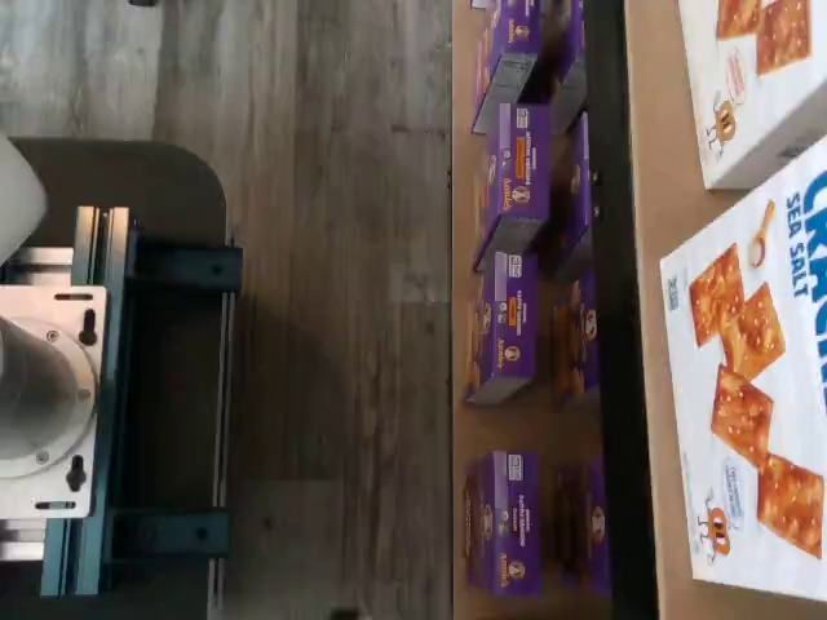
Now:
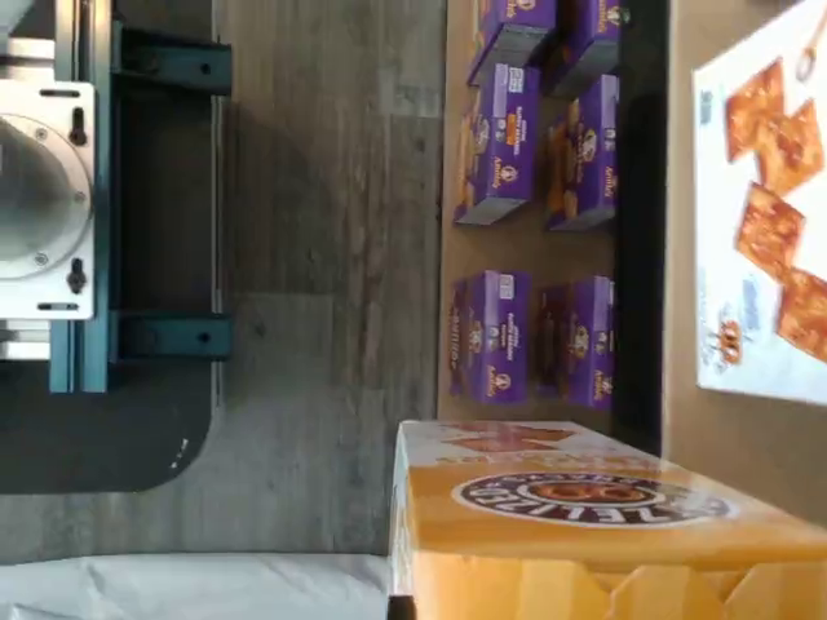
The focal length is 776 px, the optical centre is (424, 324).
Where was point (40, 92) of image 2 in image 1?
[56, 296]
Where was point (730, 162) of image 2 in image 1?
[700, 345]
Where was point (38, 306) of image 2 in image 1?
[36, 505]
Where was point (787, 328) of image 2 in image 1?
[768, 516]
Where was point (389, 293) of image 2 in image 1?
[401, 477]
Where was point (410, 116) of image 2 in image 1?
[419, 302]
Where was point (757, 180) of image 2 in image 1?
[726, 363]
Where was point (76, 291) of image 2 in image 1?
[75, 488]
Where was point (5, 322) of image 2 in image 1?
[6, 522]
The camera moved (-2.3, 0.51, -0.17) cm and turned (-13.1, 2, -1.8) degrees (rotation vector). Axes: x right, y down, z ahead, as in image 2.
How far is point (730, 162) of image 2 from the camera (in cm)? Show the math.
Match in image 1: (700, 345)
Lens distortion: small
Corrected for the turn = (700, 345) rotated by (13.1, -2, 1.8) degrees = (677, 175)
Disparity in x = 677 - 730 = -53 px
Pixels from centre = 677 - 424 = 253 px
Depth = (focal length * move right - pixels from centre * move ahead) / disparity = (776 * (-2.3) - 253 * (-0.17)) / (-53) = (-1784.8 - (-43.01)) / (-53) = -1741.79 / (-53) = 32.9 cm
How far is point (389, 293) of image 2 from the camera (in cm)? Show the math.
Match in image 1: (401, 477)
Lens distortion: small
Corrected for the turn = (401, 477) rotated by (13.1, -2, 1.8) degrees = (372, 297)
Disparity in x = 372 - 389 = -17 px
Pixels from centre = 372 - 424 = -52 px
Depth = (focal length * move right - pixels from centre * move ahead) / disparity = (776 * (-2.3) - (-52) * (-0.17)) / (-17) = (-1784.8 - 8.84) / (-17) = -1793.64 / (-17) = 105.5 cm
